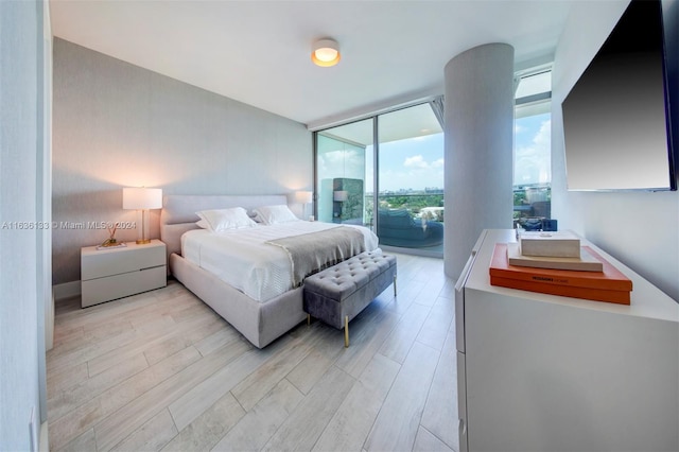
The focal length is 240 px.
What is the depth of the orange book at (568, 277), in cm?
63.7
